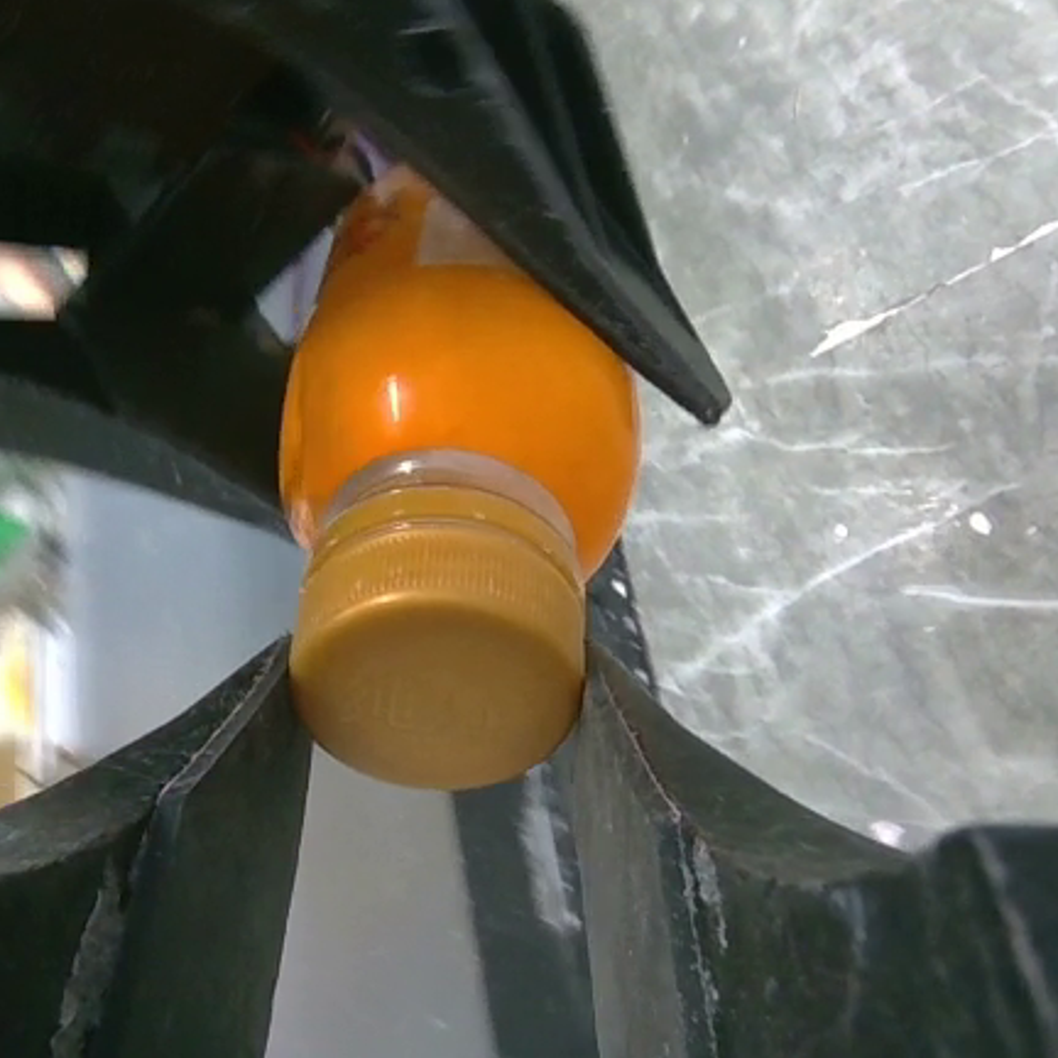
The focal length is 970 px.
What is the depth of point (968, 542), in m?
0.314
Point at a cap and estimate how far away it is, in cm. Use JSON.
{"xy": [442, 608], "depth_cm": 11.6}
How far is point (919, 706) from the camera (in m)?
0.316
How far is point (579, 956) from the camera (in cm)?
38.4
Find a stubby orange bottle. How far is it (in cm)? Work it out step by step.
Position in the image: (459, 420)
Edges: (378, 775), (504, 259)
Apparent span = √((504 − 378)² + (775 − 259)²) = 531 px
Actual span ≈ 8.0 cm
Distance = focal length × actual span ÷ apparent span = 970 × 8.0 ÷ 531 = 14.6 cm
